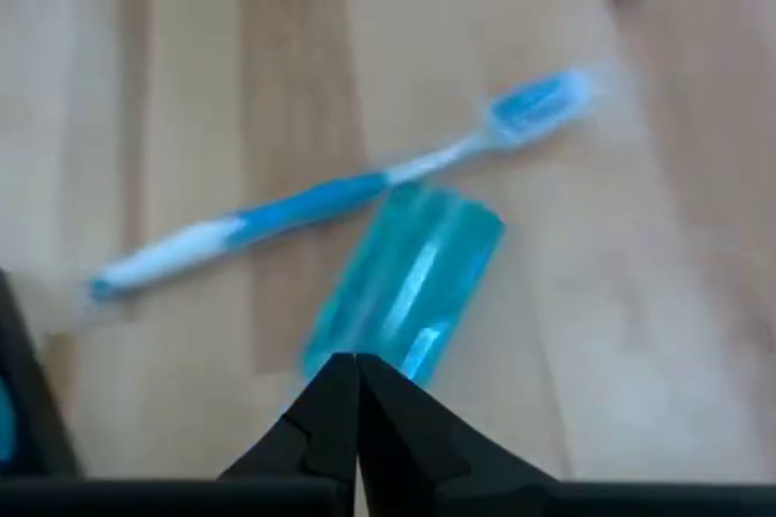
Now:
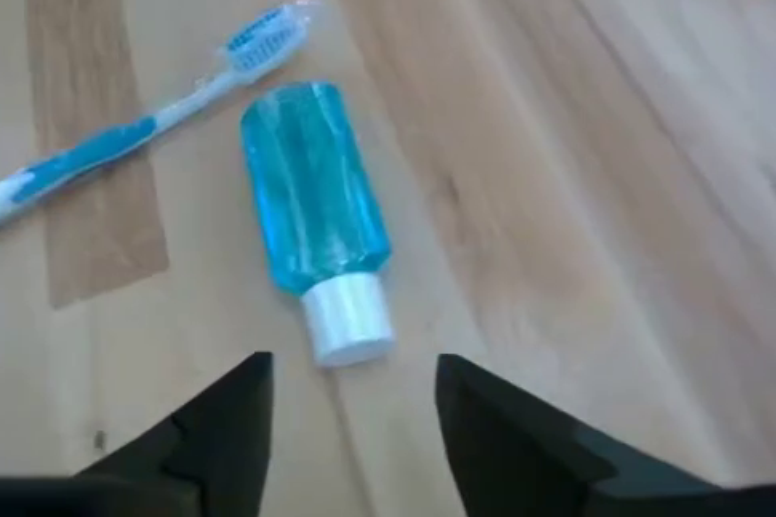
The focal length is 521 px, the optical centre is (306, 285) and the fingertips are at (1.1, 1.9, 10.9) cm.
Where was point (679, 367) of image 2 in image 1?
out of view
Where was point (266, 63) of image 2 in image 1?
[533, 132]
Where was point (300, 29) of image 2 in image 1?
[581, 101]
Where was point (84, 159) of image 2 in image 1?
[301, 213]
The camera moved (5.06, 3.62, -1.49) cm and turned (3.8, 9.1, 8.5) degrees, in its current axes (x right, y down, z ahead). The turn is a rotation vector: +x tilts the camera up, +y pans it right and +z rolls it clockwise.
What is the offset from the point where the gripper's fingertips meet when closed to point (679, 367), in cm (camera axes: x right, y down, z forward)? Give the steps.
In image 1: out of view, so can't triangulate
Estimated depth ≈ 13.8 cm
Right of the camera = (x - centre x) · depth / focal length = (679 - 306) · 13.8 / 521 = 9.9 cm
Down from the camera = (y - centre y) · depth / focal length = (367 - 285) · 13.8 / 521 = 2.2 cm
From the fingertips = (right, down, depth) - fingertips = (9.9, 2.2, 13.8) - (1.1, 1.9, 10.9) = (8.8, 0.3, 2.9) cm
Is that point where the fingertips would close? no
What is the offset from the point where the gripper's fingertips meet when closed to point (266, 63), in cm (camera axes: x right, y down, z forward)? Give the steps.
In image 1: (533, 132)
Lens distortion: small
Corrected for the turn = (533, 132) rotated by (-3.8, -9.1, -8.5) degrees = (417, 152)
Disparity in x = 417 - 266 = 151 px
Pixels from centre = 417 - 306 = 111 px
Depth = (focal length · move right - pixels from centre · move ahead) / disparity = (521 · 5.06 - 111 · (-1.49)) / 151 = (2636.26 - (-165.39)) / 151 = 2801.65 / 151 = 18.6 cm
Right of the camera = (x - centre x) · depth / focal length = (266 - 306) · 18.6 / 521 = -1.4 cm
Down from the camera = (y - centre y) · depth / focal length = (63 - 285) · 18.6 / 521 = -7.9 cm
From the fingertips = (right, down, depth) - fingertips = (-1.4, -7.9, 18.6) - (1.1, 1.9, 10.9) = (-2.5, -9.8, 7.7) cm
Is that point where the fingertips would close? no
